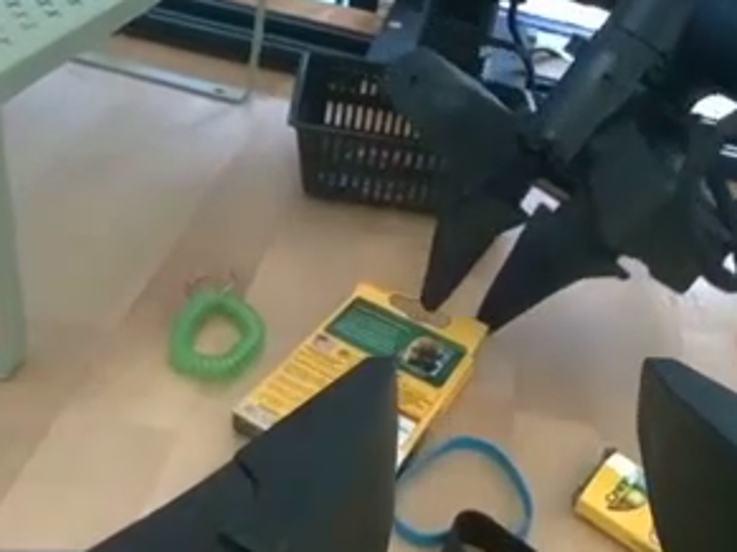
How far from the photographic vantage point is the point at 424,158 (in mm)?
471

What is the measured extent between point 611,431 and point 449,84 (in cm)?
18.1

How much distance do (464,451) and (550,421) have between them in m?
0.05

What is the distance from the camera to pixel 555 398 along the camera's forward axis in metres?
0.39

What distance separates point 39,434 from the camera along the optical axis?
0.33 m

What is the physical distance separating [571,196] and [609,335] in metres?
0.10

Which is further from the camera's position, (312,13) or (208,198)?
(312,13)

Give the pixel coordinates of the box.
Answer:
(358, 353)

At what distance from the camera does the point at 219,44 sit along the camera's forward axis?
2.084ft

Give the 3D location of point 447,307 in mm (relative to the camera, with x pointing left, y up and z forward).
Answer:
(-43, -17, 435)

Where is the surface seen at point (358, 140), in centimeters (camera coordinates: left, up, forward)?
(0.5, 7.7, 46.4)

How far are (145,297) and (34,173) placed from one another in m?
0.12

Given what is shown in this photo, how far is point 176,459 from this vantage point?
1.092 ft

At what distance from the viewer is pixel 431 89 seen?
0.33 metres

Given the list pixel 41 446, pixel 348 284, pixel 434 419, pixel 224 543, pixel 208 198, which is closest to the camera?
pixel 224 543

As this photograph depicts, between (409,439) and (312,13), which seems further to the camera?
(312,13)

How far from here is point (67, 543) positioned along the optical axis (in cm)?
29.9

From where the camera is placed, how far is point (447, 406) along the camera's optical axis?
1.231 ft
